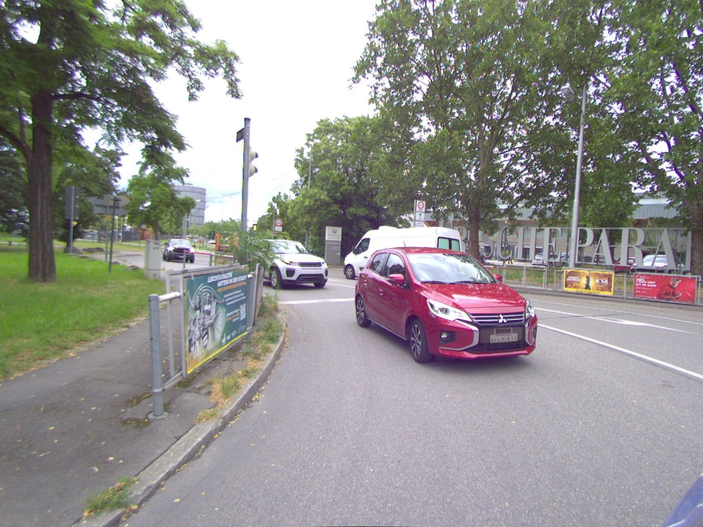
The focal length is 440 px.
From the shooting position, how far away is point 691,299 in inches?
569

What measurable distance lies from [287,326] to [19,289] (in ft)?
18.0

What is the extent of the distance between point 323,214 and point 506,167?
47.0ft

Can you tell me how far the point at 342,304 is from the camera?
424 inches

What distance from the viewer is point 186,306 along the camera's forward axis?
4030 millimetres

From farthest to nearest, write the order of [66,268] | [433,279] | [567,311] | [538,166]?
[538,166], [66,268], [567,311], [433,279]

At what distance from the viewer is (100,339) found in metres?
5.76

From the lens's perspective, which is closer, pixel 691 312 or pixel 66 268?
pixel 691 312

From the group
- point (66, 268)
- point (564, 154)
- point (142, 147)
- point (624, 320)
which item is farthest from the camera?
point (564, 154)

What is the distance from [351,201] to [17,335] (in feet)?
116

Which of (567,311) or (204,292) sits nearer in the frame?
(204,292)

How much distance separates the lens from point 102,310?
6.98 metres

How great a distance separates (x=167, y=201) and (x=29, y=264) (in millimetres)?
52405

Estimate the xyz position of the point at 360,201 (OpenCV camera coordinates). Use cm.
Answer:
(75, -507, 3710)

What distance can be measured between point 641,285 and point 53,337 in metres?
17.4

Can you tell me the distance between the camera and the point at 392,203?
25.8 meters

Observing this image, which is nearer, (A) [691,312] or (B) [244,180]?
(B) [244,180]

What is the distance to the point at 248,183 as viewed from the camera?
8.03m

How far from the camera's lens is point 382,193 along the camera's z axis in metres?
26.7

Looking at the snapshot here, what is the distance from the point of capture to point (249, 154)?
7.99 meters

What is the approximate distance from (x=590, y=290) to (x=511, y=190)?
13841 millimetres

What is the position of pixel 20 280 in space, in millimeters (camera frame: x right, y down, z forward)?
(-7521, 372, 10173)

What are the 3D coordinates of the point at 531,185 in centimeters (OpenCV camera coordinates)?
(1281, -533, 3050)
